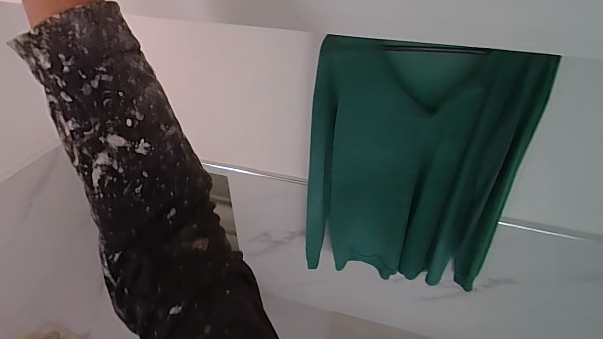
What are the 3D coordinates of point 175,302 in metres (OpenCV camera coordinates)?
(-0.080, 0.084, 0.224)

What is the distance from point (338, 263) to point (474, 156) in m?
0.52

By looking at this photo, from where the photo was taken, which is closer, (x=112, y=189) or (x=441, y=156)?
(x=112, y=189)

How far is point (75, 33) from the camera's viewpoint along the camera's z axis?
0.23m

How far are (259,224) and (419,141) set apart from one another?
0.66 meters

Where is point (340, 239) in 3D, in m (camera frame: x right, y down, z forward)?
(0.117, 0.211, 1.058)

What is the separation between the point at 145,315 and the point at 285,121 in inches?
25.80

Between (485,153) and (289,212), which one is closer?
(485,153)

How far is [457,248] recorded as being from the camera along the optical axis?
96.3 cm

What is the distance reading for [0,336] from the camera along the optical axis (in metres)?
1.07

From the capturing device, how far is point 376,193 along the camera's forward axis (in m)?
0.97

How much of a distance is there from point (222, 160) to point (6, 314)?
2.707 ft

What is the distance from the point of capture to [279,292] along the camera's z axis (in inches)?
49.31

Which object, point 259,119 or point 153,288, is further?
point 259,119

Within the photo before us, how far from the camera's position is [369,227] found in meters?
1.03

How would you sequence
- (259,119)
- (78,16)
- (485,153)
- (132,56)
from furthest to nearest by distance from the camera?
(259,119) → (485,153) → (132,56) → (78,16)

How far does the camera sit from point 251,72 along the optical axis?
0.84 meters

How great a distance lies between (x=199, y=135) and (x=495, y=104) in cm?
72.5

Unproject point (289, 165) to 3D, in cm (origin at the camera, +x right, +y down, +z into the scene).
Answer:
(-3.2, -1.1, 91.6)

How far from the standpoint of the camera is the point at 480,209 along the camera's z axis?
0.81m

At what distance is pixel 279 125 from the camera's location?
87.0 centimetres

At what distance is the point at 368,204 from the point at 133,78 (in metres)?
0.83

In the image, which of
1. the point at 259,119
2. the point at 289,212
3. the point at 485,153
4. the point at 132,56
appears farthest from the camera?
the point at 289,212
